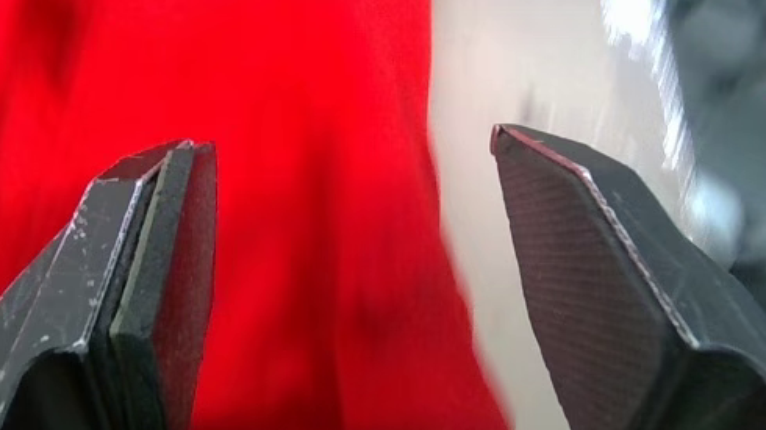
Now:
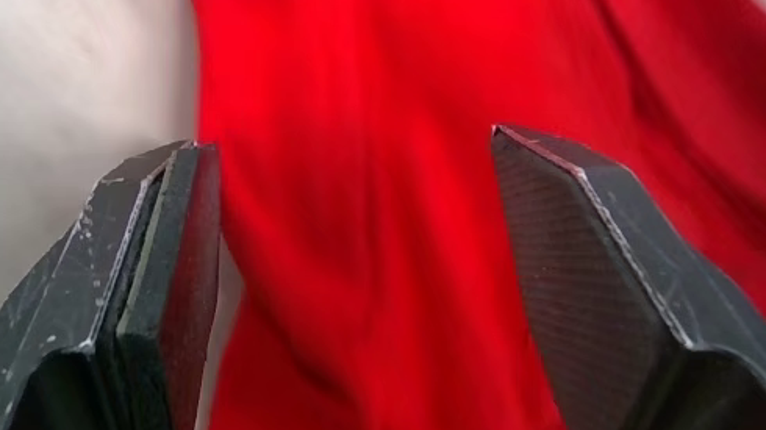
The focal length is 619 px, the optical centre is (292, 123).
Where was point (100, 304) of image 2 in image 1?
on the gripper
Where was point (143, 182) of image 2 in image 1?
on the gripper
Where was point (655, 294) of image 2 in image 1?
on the gripper
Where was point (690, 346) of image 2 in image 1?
on the gripper
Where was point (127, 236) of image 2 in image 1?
on the gripper
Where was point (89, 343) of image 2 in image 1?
on the gripper
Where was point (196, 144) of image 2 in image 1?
on the gripper
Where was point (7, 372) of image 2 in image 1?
on the gripper
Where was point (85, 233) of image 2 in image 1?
on the gripper
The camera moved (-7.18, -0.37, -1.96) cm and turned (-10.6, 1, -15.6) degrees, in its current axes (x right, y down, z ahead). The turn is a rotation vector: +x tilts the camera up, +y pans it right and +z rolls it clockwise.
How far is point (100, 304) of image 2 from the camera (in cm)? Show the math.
In image 1: it moves with the camera, so can't triangulate
Depth by eye ~ 5.8 cm
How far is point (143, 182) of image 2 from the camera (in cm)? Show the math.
In image 1: it moves with the camera, so can't triangulate
Depth by eye ~ 7.2 cm
